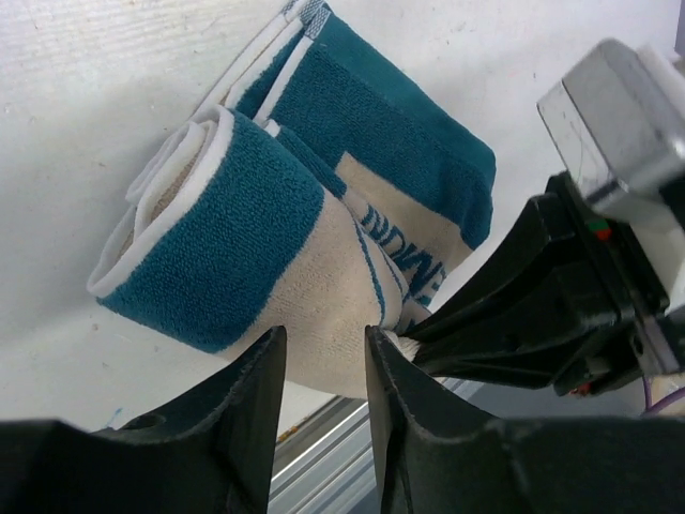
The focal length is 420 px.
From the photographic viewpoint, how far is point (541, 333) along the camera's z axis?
0.15 m

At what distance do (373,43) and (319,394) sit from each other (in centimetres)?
23.3

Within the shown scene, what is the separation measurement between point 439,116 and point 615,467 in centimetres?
25.9

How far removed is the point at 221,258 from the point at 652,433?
134mm

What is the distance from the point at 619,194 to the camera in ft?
0.31

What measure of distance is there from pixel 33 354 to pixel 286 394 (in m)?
0.14

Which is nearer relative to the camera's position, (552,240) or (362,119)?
(552,240)

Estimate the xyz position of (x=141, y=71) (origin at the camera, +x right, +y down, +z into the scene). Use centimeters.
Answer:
(-9.1, -8.3, 18.1)

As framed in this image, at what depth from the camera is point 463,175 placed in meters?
0.27

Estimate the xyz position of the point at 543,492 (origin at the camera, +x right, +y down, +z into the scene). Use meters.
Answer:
(0.014, 0.017, 0.030)

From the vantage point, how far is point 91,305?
0.19 meters

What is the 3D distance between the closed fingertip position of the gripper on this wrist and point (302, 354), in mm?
39

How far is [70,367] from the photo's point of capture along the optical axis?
19.4 cm

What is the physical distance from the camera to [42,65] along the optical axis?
161 millimetres

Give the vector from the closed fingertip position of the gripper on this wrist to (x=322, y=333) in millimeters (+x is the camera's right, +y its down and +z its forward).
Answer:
(-3, 7, 32)

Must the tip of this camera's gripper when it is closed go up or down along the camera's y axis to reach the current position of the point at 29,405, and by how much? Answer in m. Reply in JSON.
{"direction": "down", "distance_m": 0.041}

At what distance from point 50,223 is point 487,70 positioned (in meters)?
0.30

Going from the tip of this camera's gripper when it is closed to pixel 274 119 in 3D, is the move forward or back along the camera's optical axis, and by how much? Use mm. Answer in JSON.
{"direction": "forward", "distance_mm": 55}

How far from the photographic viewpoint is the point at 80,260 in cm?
18.5

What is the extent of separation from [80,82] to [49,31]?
0.02 m

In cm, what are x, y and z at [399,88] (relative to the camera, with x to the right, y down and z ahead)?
(2.9, -10.1, 24.4)

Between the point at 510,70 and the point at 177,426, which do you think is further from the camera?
the point at 510,70

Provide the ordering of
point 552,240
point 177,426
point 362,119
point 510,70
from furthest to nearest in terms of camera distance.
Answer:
point 510,70 > point 362,119 > point 552,240 > point 177,426

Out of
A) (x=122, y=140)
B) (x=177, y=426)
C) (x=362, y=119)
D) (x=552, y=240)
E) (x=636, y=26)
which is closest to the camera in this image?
(x=177, y=426)

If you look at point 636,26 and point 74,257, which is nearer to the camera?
point 74,257

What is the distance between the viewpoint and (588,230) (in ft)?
0.47

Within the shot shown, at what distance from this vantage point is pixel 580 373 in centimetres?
17.5
